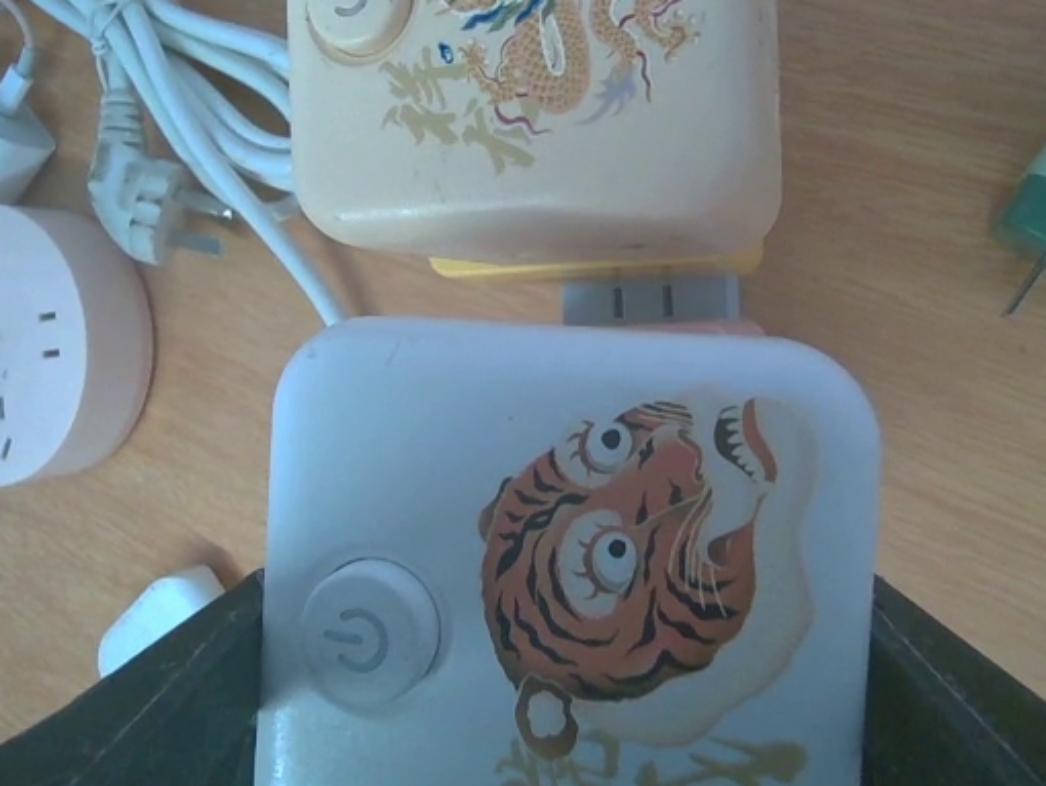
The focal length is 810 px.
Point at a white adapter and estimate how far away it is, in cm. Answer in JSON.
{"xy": [27, 308], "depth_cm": 27.4}
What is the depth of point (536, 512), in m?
0.072
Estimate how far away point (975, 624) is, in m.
0.204
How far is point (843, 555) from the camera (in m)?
0.073
